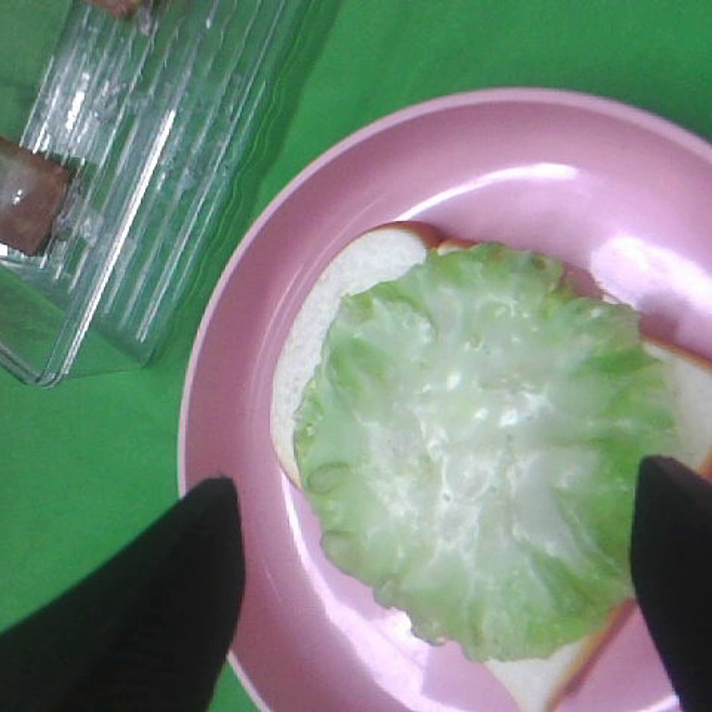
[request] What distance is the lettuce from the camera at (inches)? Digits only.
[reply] 8.4
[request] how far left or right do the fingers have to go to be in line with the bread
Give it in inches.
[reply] 2.8 to the right
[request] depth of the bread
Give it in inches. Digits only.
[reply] 7.7
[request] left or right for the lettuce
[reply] right
